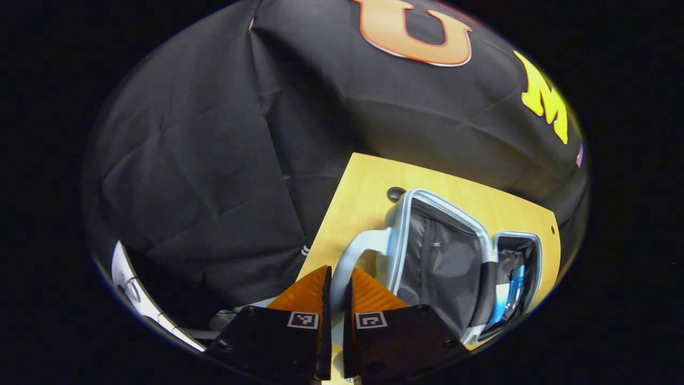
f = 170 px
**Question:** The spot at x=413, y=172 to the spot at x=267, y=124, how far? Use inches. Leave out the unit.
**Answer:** 17

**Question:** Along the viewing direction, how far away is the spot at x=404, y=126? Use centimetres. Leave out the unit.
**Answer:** 38

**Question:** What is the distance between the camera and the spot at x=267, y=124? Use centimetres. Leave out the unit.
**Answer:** 39

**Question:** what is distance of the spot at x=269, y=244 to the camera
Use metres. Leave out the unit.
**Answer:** 0.59

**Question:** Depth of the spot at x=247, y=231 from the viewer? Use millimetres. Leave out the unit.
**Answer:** 522

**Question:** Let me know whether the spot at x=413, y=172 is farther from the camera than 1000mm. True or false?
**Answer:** False

